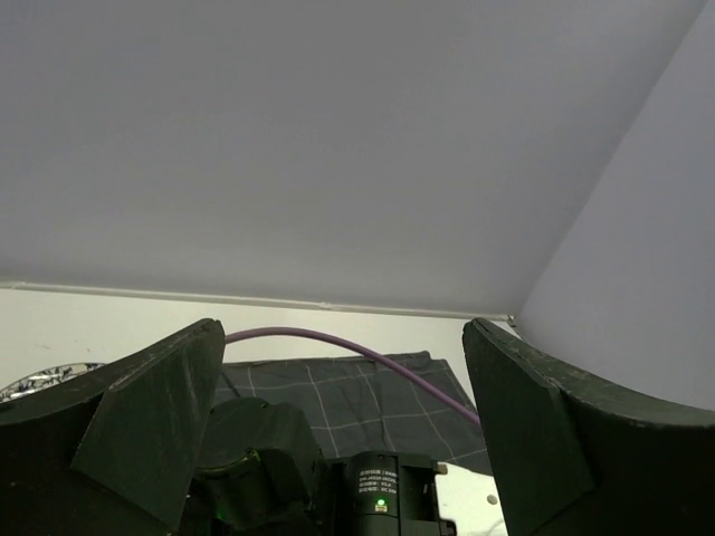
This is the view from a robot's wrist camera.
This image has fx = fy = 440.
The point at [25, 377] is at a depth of 533 mm.
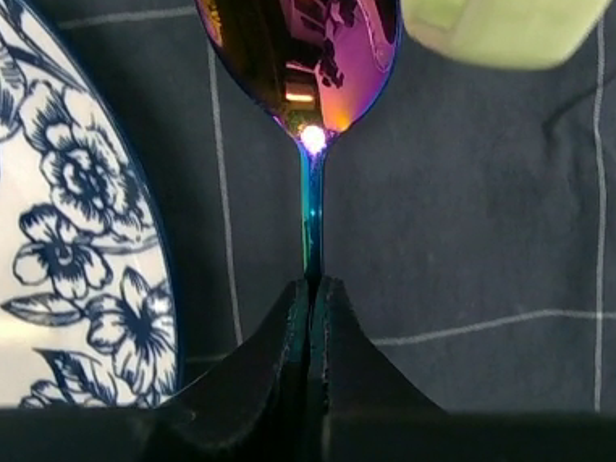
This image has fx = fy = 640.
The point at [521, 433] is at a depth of 33 mm.
